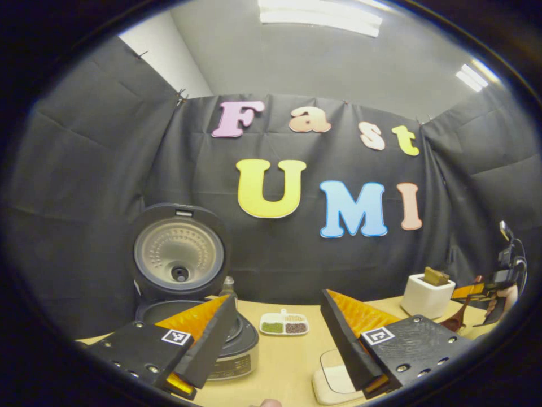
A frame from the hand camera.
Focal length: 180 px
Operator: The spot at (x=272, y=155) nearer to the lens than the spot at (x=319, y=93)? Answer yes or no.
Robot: yes
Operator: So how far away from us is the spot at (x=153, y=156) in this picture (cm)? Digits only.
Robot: 87.6
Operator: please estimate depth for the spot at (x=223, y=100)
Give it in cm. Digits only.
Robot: 105.6
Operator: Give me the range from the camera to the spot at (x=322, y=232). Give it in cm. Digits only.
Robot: 81.4
